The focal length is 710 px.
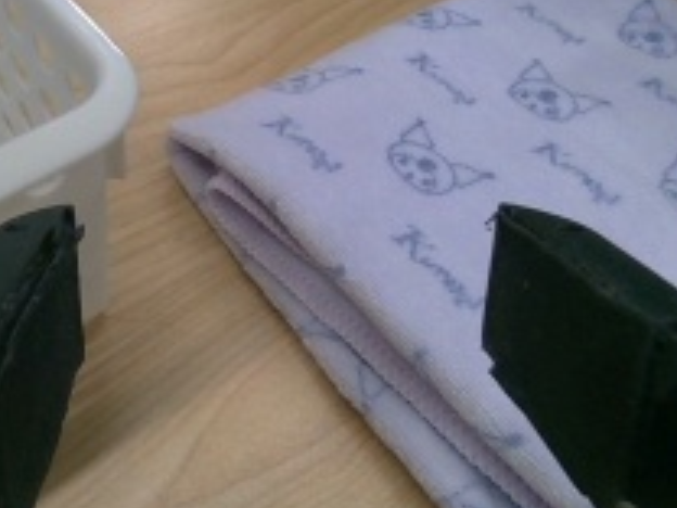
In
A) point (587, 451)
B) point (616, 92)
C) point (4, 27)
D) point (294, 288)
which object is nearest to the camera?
point (587, 451)

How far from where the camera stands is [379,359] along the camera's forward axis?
180 millimetres

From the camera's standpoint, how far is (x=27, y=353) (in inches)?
2.88

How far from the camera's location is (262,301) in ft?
0.656

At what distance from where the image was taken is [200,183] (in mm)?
208

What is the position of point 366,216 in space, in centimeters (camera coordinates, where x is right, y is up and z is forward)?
(0.6, 1.0, 18.6)

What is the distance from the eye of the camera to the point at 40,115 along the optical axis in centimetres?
16.4

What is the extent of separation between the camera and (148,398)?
0.580 ft

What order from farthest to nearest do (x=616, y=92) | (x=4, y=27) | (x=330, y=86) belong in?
(x=616, y=92), (x=330, y=86), (x=4, y=27)

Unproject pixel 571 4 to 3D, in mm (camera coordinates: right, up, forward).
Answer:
(83, 91, 271)

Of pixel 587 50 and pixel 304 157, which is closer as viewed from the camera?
pixel 304 157

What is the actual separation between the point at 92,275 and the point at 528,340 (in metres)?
0.110

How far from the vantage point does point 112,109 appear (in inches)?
4.71

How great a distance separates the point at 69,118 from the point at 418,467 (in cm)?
11.2

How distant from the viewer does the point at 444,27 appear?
251 millimetres

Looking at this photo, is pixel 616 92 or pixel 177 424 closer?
pixel 177 424

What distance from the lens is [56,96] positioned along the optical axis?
0.149 metres

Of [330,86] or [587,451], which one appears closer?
[587,451]

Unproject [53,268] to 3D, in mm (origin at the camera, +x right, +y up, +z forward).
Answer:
(-35, -2, 83)

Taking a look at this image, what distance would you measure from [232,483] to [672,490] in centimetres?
11.2

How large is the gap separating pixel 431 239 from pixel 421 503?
0.064 metres

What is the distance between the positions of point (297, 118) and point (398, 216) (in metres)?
0.042

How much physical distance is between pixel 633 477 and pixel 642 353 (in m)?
0.013
